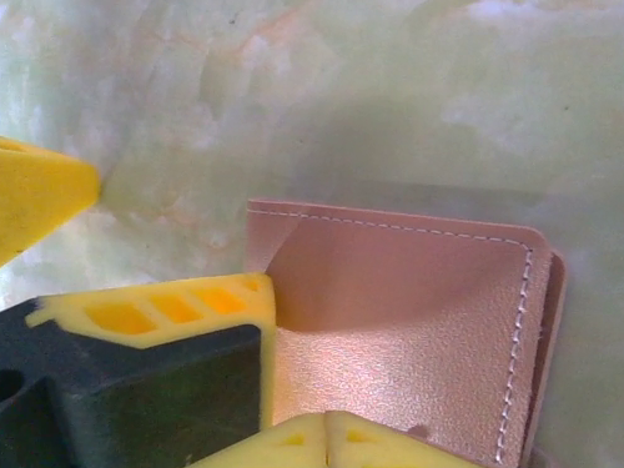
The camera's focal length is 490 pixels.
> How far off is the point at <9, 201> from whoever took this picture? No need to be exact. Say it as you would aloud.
Sixteen centimetres.
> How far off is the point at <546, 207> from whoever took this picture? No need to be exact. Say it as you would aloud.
Ten centimetres.
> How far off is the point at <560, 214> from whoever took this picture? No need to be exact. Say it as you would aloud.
Ten centimetres.
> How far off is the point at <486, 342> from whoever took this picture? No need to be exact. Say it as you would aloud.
Ten centimetres.
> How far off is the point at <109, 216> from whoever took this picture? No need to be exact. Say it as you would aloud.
Nineteen centimetres.
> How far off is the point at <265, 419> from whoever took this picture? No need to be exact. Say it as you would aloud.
Ten centimetres.
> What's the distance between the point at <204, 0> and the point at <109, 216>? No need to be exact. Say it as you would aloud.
Nine centimetres.
